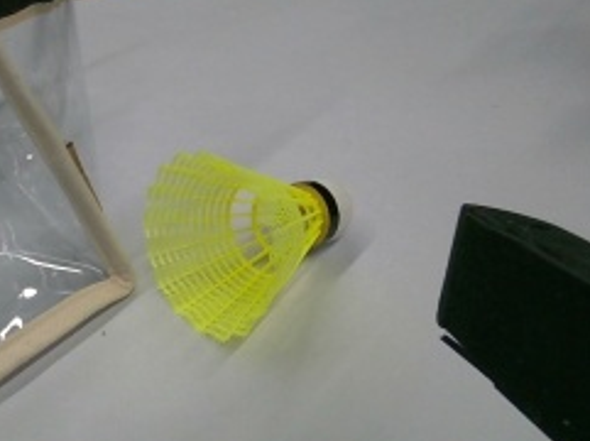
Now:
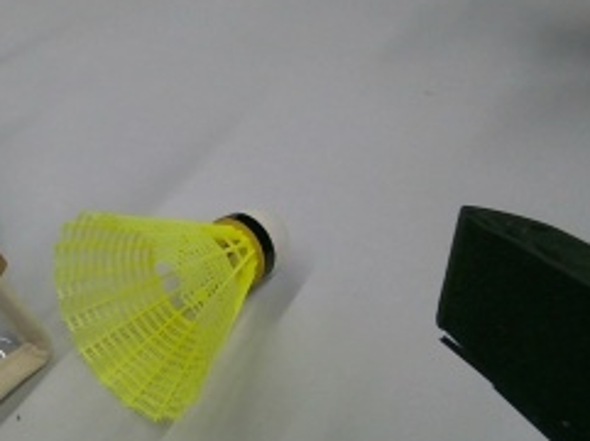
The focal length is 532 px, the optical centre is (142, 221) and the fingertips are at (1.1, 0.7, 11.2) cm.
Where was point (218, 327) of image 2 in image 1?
[285, 266]
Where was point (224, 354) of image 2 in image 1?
[286, 300]
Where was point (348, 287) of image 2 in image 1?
[406, 256]
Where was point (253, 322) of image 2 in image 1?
[314, 277]
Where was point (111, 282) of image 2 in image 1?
[192, 231]
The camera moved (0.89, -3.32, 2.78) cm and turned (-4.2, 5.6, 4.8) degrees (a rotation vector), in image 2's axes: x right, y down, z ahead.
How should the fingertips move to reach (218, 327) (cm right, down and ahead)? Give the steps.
Match in image 1: (285, 266)
Lens distortion: small
With the camera's turn undone = (285, 266) rotated by (4.2, -5.6, -4.8) degrees = (232, 217)
Shift in y = 217 - 327 = -110 px
Pixels from centre = 217 - 221 = -4 px
Depth = (focal length * move down - pixels from centre * move ahead) / shift = (532 * (-3.32) - (-4) * 2.78) / (-110) = (-1766.24 - (-11.12)) / (-110) = -1755.12 / (-110) = 16.0 cm
Right of the camera = (x - centre x) * depth / focal length = (218 - 142) * 16.0 / 532 = 2.3 cm
Down from the camera = (y - centre y) * depth / focal length = (327 - 221) * 16.0 / 532 = 3.2 cm
Offset = (right, down, depth) - fingertips = (2.3, 3.2, 16.0) - (1.1, 0.7, 11.2) = (1.2, 2.5, 4.8) cm
Between the fingers? no
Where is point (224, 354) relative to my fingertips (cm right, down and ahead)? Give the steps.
Match in image 1: (286, 300)
Lens distortion: small
With the camera's turn undone = (286, 300) rotated by (4.2, -5.6, -4.8) degrees = (235, 249)
Shift in y = 249 - 354 = -105 px
Pixels from centre = 249 - 221 = 28 px
Depth = (focal length * move down - pixels from centre * move ahead) / shift = (532 * (-3.32) - 28 * 2.78) / (-105) = (-1766.24 - 77.84) / (-105) = -1844.08 / (-105) = 17.6 cm
Right of the camera = (x - centre x) * depth / focal length = (224 - 142) * 17.6 / 532 = 2.7 cm
Down from the camera = (y - centre y) * depth / focal length = (354 - 221) * 17.6 / 532 = 4.4 cm
Offset = (right, down, depth) - fingertips = (2.7, 4.4, 17.6) - (1.1, 0.7, 11.2) = (1.6, 3.7, 6.4) cm
Between the fingers? no
